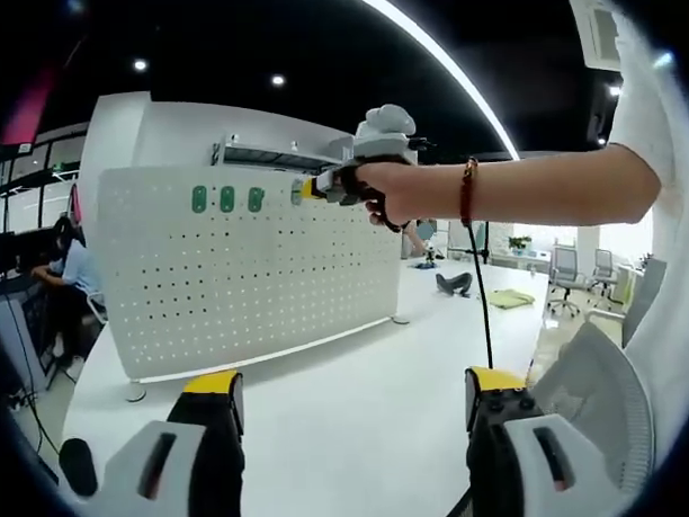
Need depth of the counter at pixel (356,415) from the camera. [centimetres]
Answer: 30 centimetres
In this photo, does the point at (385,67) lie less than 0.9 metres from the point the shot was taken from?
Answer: no
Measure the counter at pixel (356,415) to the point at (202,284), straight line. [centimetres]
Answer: 32 centimetres
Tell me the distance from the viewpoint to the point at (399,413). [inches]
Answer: 12 inches
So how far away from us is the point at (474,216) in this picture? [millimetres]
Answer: 184 millimetres
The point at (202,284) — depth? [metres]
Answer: 0.35 metres
